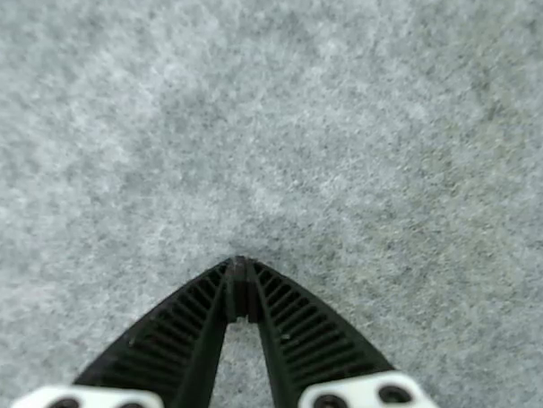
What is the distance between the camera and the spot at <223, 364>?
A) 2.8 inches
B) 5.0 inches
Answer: B) 5.0 inches
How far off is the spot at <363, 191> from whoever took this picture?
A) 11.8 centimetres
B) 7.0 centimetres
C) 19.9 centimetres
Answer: A) 11.8 centimetres
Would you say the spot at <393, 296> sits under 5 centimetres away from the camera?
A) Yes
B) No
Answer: B) No
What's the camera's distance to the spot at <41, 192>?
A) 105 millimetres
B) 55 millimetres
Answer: A) 105 millimetres
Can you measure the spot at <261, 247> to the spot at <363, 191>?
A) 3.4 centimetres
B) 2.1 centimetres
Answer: A) 3.4 centimetres
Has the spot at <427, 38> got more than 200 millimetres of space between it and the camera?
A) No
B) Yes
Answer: A) No
